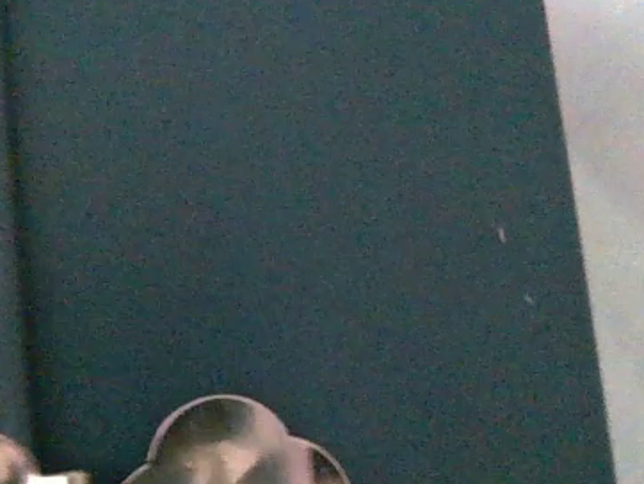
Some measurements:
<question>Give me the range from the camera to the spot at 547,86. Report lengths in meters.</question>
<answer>0.080 m</answer>
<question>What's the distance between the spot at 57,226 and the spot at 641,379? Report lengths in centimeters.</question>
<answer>10.2 cm</answer>
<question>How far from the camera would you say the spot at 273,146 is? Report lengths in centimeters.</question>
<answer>7.0 cm</answer>
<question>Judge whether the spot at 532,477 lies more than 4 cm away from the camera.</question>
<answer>yes</answer>
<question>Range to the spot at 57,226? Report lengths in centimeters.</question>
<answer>6.3 cm</answer>
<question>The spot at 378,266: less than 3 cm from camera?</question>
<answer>no</answer>
